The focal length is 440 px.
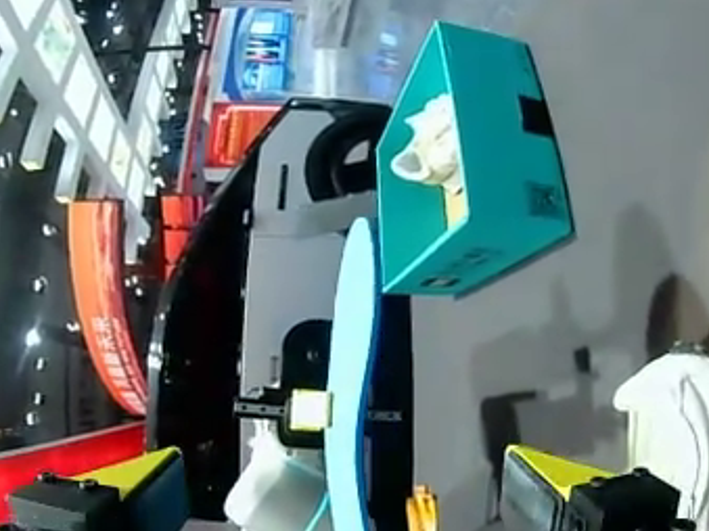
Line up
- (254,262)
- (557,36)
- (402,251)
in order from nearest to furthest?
(557,36)
(402,251)
(254,262)

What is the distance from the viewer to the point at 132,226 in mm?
6942

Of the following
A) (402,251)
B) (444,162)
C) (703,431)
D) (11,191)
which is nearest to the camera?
(703,431)

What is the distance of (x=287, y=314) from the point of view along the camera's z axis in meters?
2.63

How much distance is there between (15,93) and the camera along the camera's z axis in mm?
4991

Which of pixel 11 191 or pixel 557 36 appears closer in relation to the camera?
pixel 557 36

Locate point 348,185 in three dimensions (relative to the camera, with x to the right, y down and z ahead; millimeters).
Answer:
(-40, -540, 2939)

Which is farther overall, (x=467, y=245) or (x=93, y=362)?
(x=93, y=362)

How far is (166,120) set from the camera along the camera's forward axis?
7576mm

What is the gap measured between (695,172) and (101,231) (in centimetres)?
757.2

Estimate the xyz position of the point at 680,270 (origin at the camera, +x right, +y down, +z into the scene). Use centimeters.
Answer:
(28.4, -0.1, 31.0)

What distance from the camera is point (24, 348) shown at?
536.7cm

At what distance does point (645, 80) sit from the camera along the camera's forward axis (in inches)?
13.37

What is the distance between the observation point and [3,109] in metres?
4.69

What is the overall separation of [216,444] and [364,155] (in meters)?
2.15

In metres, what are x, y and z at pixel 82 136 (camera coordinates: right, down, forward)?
(-4.741, -2.361, 6.532)

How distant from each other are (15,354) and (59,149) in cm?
350.4

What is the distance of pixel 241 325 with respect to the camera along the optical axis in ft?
8.79

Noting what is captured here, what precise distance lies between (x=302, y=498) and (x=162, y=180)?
25.979 ft

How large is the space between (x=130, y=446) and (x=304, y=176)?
612.4 centimetres

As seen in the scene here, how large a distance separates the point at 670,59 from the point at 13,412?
7.53 metres

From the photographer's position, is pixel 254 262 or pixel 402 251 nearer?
pixel 402 251

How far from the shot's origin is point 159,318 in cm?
255.1
